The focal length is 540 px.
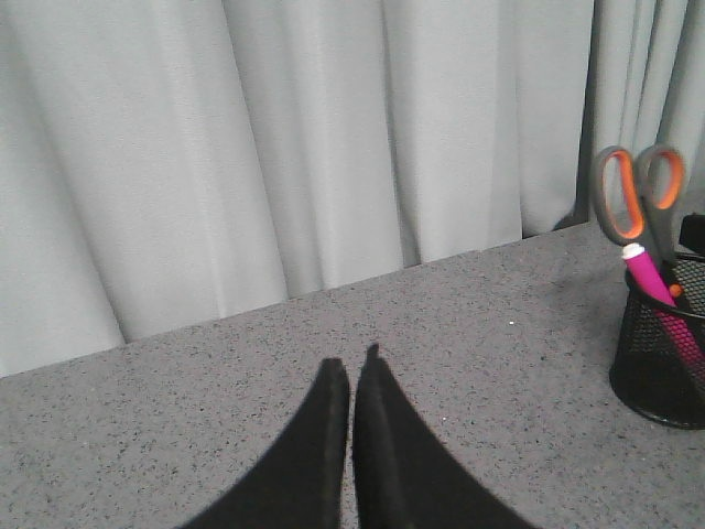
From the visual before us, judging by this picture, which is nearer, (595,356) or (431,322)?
(595,356)

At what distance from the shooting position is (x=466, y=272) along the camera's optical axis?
22.71 inches

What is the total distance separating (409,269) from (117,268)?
11.46 inches

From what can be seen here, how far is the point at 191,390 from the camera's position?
0.449 meters

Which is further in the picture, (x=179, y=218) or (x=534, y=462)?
(x=179, y=218)

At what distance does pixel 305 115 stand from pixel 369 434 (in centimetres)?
41.8

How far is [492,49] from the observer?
49.5cm

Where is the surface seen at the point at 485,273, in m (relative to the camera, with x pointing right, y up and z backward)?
(0.140, -0.033, -0.575)

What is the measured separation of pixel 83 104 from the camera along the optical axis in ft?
1.427

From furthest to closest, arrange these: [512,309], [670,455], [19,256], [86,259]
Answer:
[512,309], [86,259], [19,256], [670,455]

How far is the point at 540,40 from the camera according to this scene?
55.4cm

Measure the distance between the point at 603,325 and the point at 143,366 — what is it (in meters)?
0.409

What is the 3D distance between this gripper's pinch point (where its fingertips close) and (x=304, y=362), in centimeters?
36.4

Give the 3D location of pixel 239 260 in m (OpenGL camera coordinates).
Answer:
(-0.107, -0.017, -0.509)

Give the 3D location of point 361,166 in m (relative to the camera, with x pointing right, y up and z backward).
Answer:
(0.008, 0.073, -0.522)

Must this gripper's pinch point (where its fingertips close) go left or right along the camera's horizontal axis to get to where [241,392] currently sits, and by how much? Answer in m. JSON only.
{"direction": "left", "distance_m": 0.090}

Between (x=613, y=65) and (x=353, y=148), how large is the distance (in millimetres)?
307

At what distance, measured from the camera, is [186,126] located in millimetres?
434

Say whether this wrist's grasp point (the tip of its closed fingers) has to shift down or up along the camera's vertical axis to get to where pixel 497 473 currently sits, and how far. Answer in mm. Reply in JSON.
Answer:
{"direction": "down", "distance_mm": 121}

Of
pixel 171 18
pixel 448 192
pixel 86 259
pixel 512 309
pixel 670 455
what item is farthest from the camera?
pixel 448 192

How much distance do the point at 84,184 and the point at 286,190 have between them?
174 mm

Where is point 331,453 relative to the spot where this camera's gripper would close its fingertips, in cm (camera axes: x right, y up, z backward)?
(-0.3, 0.4, 4.0)

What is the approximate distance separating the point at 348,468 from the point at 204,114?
0.378 m

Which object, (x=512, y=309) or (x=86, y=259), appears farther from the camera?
(x=512, y=309)

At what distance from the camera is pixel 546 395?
0.423m

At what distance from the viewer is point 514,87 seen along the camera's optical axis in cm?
54.3

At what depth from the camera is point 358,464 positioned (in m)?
0.099
